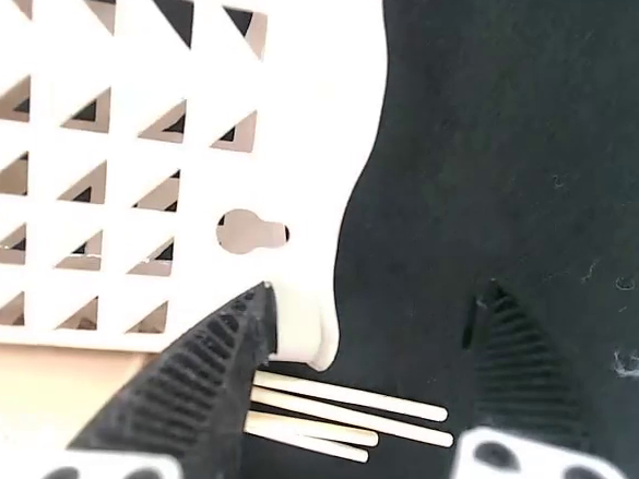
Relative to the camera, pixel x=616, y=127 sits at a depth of 20.6 cm.
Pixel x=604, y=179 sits 21.0 cm from the camera.
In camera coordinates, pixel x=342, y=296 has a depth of 20.0 cm.
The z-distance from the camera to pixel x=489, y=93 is 19.3 cm.
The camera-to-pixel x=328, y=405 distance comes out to 20.9 cm.
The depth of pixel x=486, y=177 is 20.0 cm.
